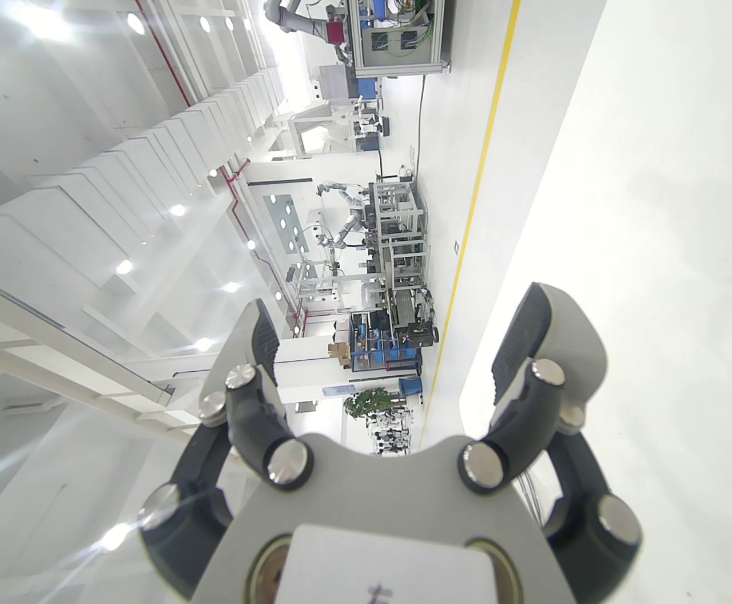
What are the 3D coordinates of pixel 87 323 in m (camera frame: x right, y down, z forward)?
(-3.138, 0.431, 2.653)

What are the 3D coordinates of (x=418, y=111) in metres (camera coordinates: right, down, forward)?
(0.453, -2.592, 3.848)

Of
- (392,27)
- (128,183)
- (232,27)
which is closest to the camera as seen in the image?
(392,27)

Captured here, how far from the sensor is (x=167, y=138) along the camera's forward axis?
3.109m

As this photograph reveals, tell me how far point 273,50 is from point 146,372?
6245 millimetres

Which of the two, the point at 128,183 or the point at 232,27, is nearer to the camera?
the point at 128,183

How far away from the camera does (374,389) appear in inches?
240.83

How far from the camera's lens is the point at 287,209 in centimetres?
621.5

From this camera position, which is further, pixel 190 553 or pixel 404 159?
pixel 404 159

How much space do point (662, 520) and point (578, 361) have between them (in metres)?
0.281

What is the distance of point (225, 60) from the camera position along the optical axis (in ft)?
14.415

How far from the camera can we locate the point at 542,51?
4.132 ft

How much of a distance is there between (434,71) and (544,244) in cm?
312.6

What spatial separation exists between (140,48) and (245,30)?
7.706 feet

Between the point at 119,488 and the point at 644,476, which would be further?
the point at 119,488

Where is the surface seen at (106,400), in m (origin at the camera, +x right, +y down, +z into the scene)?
(-3.502, 1.470, 3.152)

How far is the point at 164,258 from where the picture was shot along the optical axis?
11.579 feet

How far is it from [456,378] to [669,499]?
334.9 cm

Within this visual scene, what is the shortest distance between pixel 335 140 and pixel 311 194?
1.409 metres

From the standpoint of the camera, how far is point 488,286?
2132 mm

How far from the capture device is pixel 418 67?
8.249 ft

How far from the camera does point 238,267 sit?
5.247 meters

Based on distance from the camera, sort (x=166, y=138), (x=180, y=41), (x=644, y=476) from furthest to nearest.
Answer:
(x=180, y=41) > (x=166, y=138) > (x=644, y=476)
